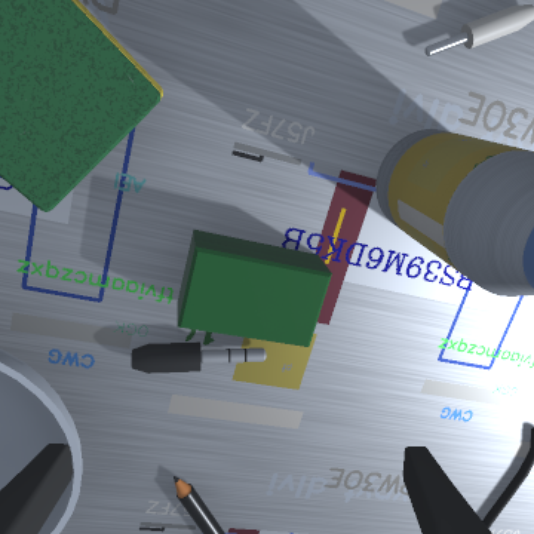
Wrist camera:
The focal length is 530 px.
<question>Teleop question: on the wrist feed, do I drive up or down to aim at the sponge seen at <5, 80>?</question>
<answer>up</answer>
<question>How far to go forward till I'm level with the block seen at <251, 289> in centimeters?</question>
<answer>9.6 cm</answer>
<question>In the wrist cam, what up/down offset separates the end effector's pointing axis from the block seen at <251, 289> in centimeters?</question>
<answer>1.1 cm up</answer>
